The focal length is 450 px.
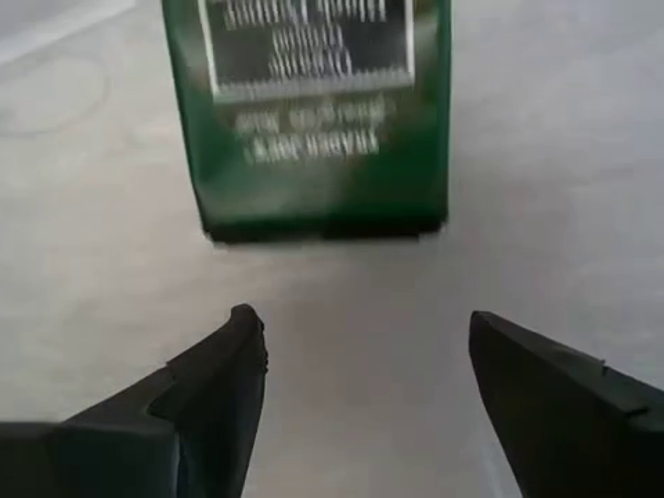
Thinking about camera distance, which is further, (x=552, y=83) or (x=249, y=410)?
(x=552, y=83)

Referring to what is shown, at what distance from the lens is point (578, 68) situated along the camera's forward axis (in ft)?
0.386

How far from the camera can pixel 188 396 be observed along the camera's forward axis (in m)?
0.064

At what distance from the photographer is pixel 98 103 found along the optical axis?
131 millimetres

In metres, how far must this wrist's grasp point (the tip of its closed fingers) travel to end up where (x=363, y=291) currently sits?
0.033

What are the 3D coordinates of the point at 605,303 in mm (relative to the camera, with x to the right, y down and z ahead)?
(82, 16, 135)

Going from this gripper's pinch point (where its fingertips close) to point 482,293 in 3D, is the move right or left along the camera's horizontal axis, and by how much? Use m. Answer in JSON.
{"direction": "right", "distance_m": 0.037}

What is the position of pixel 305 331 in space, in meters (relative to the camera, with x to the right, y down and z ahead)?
(-0.009, 0.027, 0.147)

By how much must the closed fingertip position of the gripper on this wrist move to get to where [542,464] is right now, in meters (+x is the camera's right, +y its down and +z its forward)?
(0.028, 0.019, -0.031)

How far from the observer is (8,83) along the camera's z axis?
0.432 feet

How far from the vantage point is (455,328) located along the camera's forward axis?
0.466 ft

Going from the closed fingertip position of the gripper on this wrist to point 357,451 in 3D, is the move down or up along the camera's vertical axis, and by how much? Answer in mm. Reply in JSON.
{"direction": "down", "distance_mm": 53}

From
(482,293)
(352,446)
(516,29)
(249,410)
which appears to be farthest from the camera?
(352,446)

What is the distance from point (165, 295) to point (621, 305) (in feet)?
0.470

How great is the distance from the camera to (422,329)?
143mm

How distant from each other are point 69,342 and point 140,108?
87mm

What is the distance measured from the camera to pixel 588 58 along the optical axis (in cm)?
11.7

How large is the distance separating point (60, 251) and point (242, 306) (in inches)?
2.50

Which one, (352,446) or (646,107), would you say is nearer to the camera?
(646,107)

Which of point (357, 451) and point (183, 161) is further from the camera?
point (357, 451)

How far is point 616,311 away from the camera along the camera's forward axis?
0.136 m

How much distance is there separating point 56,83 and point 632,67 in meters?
0.160

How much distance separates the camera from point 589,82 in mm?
118

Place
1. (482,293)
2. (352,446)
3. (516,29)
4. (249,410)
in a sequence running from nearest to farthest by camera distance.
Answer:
(249,410), (516,29), (482,293), (352,446)

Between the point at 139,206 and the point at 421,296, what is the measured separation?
0.093 metres

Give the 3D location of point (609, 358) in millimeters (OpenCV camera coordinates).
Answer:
(87, 34, 140)

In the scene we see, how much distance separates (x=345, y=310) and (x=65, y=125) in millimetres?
103
